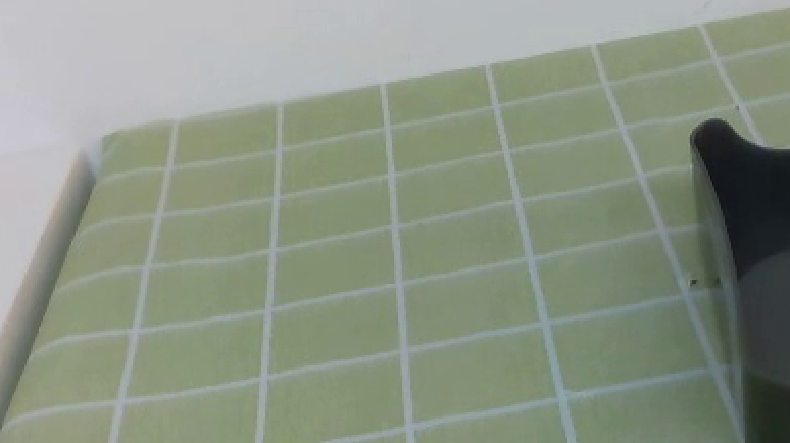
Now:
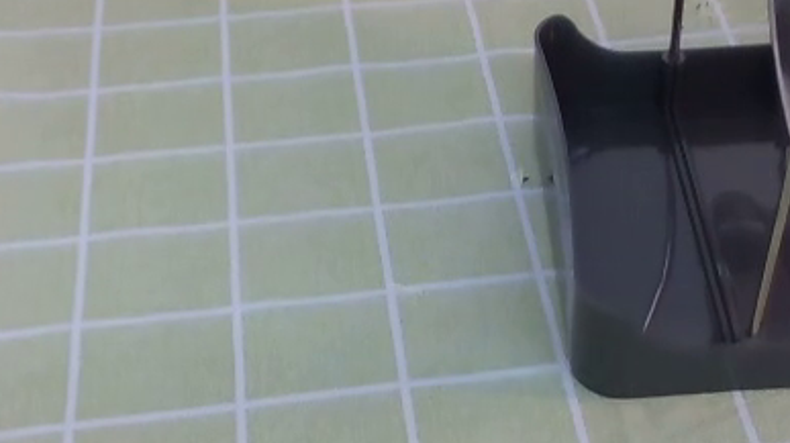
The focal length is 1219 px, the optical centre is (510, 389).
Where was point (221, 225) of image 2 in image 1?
[392, 354]
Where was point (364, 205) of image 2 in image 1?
[532, 321]
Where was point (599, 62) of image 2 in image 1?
[759, 161]
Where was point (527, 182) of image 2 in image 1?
[695, 285]
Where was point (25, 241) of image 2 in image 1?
[210, 386]
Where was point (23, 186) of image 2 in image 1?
[208, 338]
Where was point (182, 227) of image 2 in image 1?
[356, 359]
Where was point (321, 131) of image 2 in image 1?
[486, 261]
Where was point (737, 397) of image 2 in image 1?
out of view
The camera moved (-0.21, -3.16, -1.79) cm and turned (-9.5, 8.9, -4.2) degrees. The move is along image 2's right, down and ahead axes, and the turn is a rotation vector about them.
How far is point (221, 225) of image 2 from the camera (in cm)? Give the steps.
Match in image 1: (392, 354)
Lens distortion: small
Without the rotation = (392, 354) rotated by (9.5, -8.9, 4.2) degrees = (202, 128)
Shift in y = 128 - 225 = -97 px
Pixels from centre = 128 - 389 = -261 px
Depth = (focal length × move down - pixels from centre × move ahead) / shift = (1219 × (-3.16) - (-261) × (-1.79)) / (-97) = (-3852.04 - 467.19) / (-97) = -4319.23 / (-97) = 44.5 cm
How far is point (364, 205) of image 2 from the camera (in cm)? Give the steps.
Match in image 1: (532, 321)
Lens distortion: small
Without the rotation = (532, 321) rotated by (9.5, -8.9, 4.2) degrees = (352, 107)
Shift in y = 107 - 205 = -98 px
Pixels from centre = 107 - 389 = -282 px
Depth = (focal length × move down - pixels from centre × move ahead) / shift = (1219 × (-3.16) - (-282) × (-1.79)) / (-98) = (-3852.04 - 504.78) / (-98) = -4356.82 / (-98) = 44.5 cm
